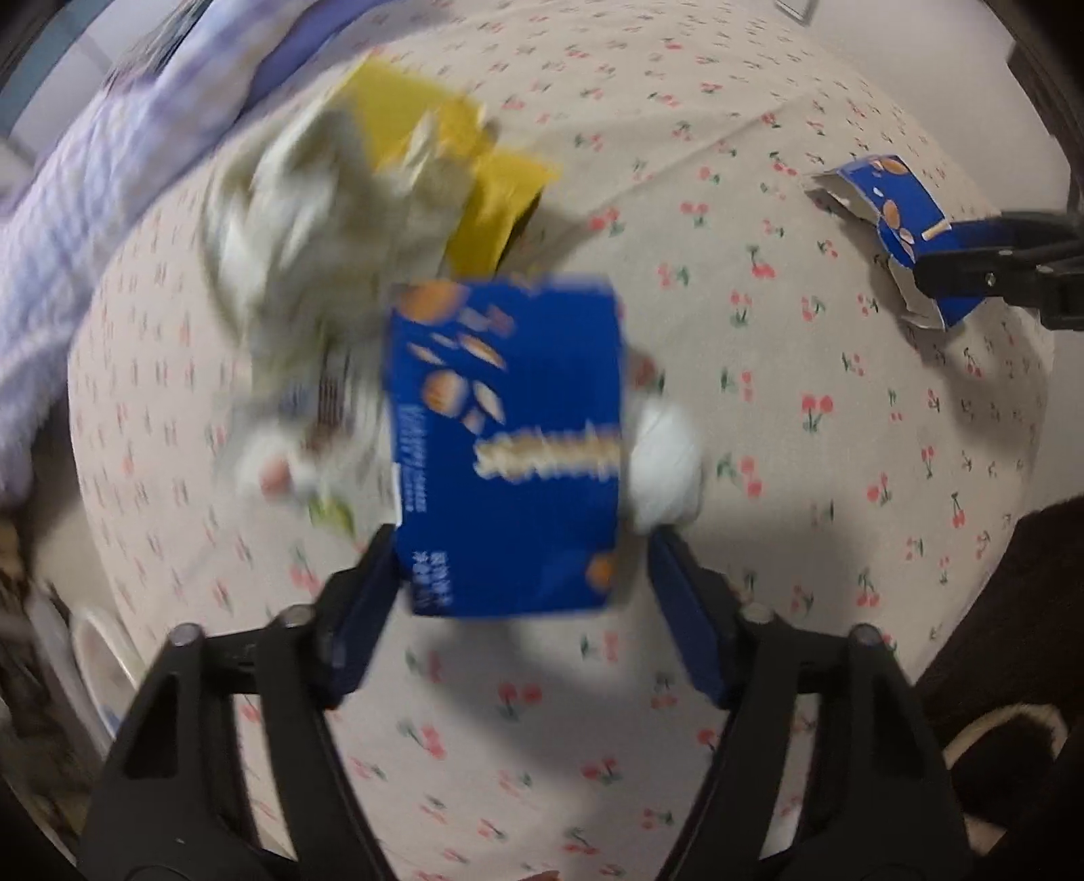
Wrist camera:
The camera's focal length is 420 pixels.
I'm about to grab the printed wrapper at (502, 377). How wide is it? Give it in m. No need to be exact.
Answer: Around 0.06 m.
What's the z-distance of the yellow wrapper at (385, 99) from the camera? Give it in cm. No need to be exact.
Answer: Around 12 cm.
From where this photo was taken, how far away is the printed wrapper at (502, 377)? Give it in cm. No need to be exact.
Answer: Around 11 cm.
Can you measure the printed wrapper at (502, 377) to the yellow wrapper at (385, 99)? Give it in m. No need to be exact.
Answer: Around 0.12 m.
